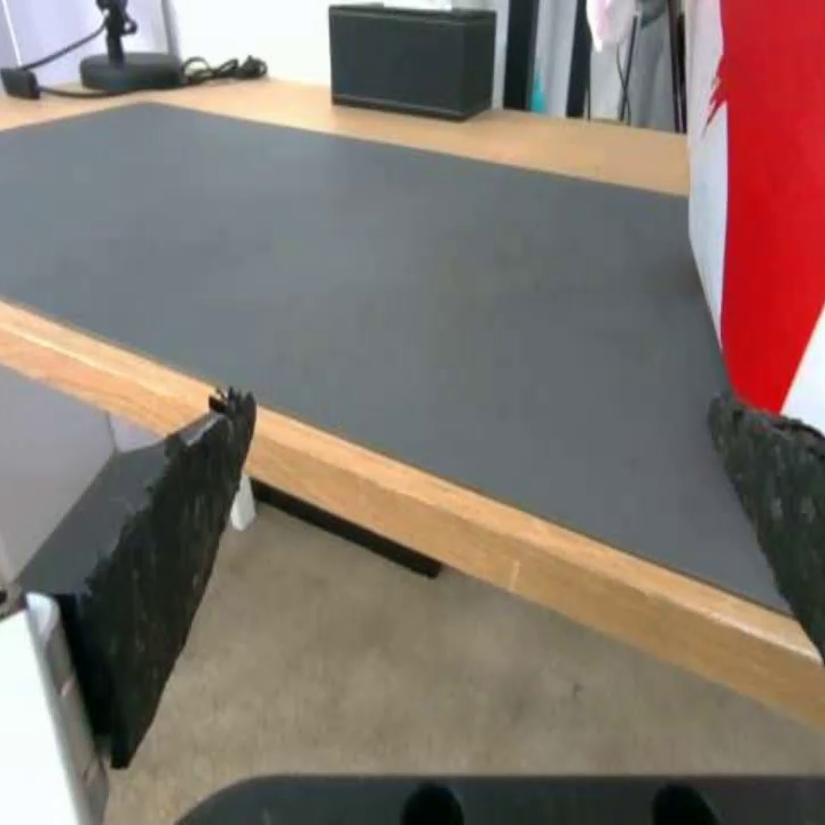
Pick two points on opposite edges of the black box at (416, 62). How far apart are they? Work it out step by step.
Real size ≈ 22.6 cm
Edge pixels: (331, 59), (493, 66)
Size in the image = √((493 − 331)² + (66 − 59)²) = 162 px
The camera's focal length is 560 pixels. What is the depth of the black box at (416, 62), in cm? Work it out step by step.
Depth = focal length × real size ÷ size in the image = 560 × 22.6 ÷ 162 = 78.1 cm
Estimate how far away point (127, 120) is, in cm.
69.1
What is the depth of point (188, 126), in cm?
67.7
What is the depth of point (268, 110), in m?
0.767
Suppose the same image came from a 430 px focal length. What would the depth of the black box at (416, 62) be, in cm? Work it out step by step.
Depth = focal length × real size ÷ size in the image = 430 × 22.6 ÷ 162 = 60.0 cm
